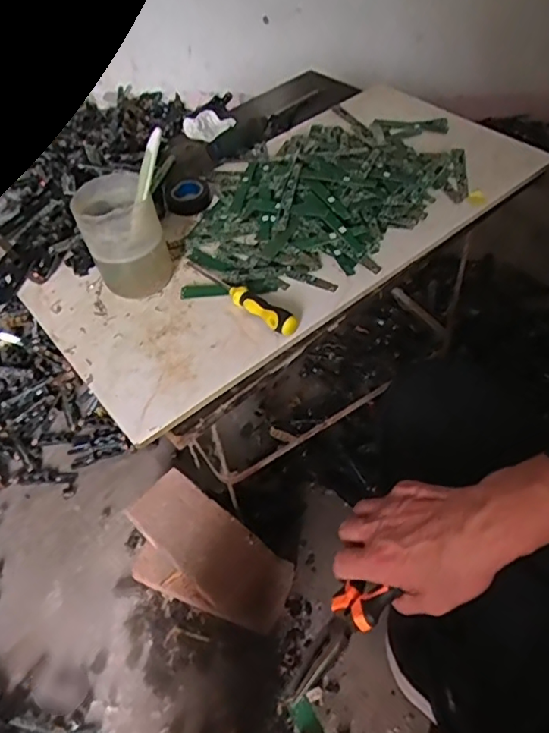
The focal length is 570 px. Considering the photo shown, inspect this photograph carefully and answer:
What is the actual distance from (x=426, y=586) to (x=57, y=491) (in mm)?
710

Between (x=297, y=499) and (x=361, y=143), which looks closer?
(x=361, y=143)

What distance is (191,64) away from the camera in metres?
1.376

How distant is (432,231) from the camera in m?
0.609

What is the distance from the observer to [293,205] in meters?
0.608

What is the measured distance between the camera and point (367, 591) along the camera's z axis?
415 millimetres

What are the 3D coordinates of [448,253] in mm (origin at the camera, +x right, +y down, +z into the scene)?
(314, -203, 1020)

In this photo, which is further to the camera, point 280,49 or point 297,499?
point 280,49

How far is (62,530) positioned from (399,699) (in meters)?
0.544

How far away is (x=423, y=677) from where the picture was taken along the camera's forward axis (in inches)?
25.98

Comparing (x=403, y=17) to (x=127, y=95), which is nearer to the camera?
(x=403, y=17)

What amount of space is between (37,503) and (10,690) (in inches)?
10.55

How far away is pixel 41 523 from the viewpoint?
893 mm

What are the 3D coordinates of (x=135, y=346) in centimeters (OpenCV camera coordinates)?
(-13.4, -1.9, 54.3)

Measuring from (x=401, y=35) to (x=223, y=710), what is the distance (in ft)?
4.158

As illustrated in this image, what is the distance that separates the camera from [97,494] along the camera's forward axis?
920 millimetres

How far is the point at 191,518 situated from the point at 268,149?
1.676 feet

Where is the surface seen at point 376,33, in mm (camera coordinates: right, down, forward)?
(217, -711, 1206)

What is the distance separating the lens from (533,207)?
1.120 m

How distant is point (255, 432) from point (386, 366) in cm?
25.9

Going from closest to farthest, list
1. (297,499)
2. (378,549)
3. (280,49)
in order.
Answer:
1. (378,549)
2. (297,499)
3. (280,49)

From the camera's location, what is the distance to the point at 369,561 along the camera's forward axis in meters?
0.400

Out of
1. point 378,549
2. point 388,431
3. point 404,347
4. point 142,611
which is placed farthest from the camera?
point 404,347
